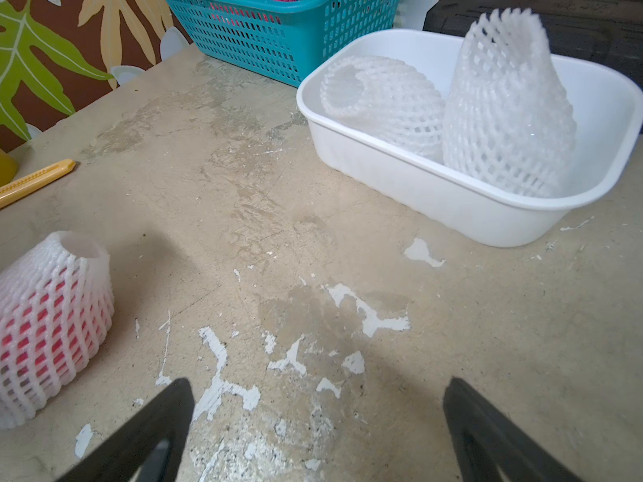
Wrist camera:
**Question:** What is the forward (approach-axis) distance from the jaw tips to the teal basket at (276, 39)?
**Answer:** Approx. 32.4 centimeters.

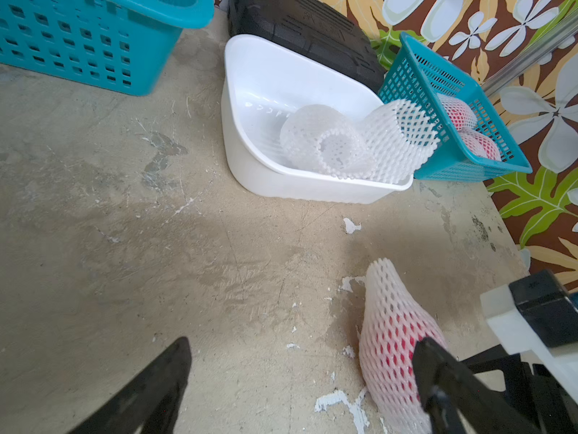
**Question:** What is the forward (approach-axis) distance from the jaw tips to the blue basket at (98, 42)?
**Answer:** Approx. 14.2 centimeters.

